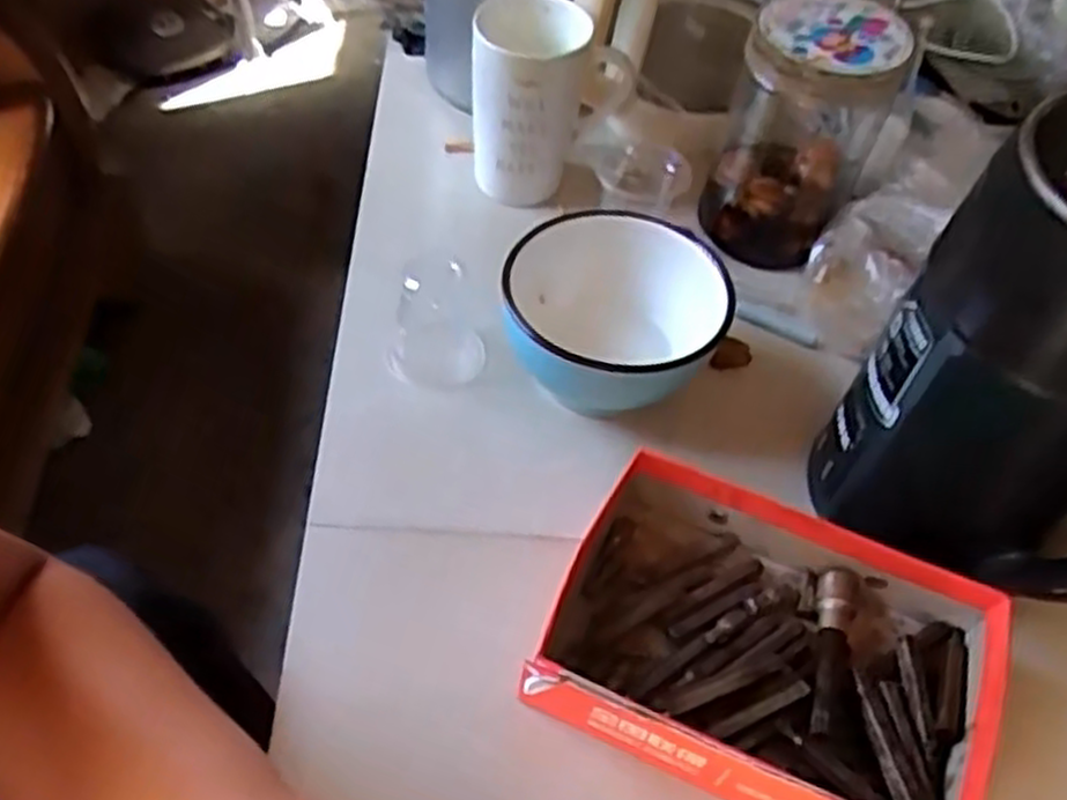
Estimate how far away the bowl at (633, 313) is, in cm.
56.5
